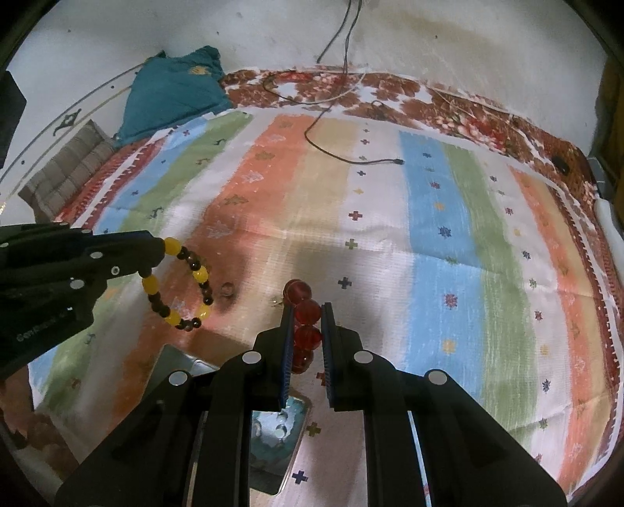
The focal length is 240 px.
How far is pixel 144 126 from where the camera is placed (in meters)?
0.55

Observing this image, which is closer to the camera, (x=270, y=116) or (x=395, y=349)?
(x=395, y=349)

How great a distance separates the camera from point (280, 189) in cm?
38.5

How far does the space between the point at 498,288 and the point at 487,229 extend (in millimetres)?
117

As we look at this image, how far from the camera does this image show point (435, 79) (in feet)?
2.03

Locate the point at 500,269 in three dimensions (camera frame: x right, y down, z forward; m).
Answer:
(0.292, 0.021, 0.287)

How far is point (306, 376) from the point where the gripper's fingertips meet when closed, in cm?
13.0

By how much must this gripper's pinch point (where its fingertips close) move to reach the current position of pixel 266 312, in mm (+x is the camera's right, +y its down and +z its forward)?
(-52, 29, 137)

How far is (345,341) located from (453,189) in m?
0.43

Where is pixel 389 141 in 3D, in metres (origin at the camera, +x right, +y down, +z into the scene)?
(0.175, -0.256, 0.479)

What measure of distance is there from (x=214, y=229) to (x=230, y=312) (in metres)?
0.14

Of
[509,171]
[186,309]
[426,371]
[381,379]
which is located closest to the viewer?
[381,379]

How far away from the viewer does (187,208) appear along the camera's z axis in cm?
35.9

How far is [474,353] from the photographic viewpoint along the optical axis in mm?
224

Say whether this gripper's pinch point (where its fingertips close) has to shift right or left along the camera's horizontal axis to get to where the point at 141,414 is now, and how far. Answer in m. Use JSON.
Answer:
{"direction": "left", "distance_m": 0.051}

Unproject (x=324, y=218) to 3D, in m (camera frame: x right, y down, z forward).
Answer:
(0.019, -0.054, 0.346)

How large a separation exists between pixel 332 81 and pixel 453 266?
74.0 centimetres

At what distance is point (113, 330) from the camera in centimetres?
23.2

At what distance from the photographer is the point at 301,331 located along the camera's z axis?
0.12 meters

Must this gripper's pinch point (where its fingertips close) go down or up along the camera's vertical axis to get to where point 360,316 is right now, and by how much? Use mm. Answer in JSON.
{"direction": "down", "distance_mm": 32}

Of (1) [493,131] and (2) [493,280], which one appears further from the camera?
(1) [493,131]

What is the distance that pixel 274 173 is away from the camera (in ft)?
1.35

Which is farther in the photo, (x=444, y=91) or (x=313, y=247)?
(x=444, y=91)

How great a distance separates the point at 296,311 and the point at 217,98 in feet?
2.58

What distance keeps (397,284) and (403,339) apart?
70 millimetres

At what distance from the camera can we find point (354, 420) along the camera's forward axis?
7.60 inches

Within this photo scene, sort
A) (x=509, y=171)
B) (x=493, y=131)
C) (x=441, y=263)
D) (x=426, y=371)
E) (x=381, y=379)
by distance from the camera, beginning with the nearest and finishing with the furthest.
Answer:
(x=381, y=379) < (x=426, y=371) < (x=441, y=263) < (x=509, y=171) < (x=493, y=131)
